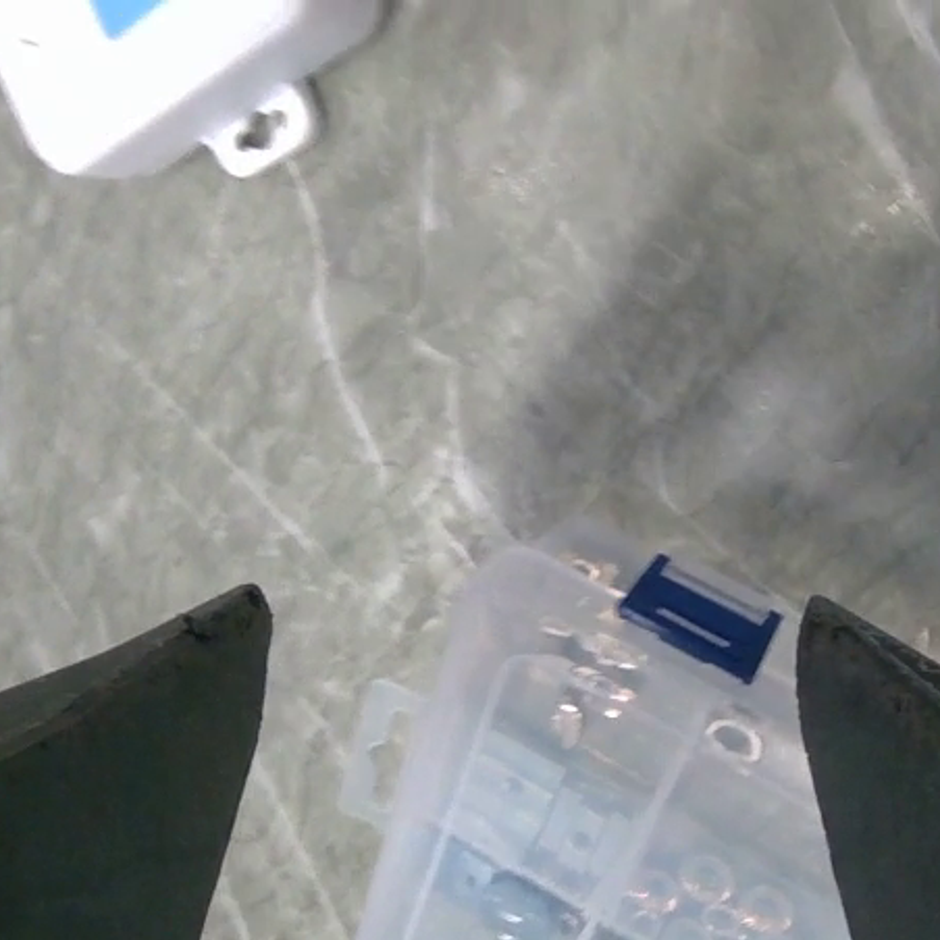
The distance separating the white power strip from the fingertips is 12.9 centimeters.
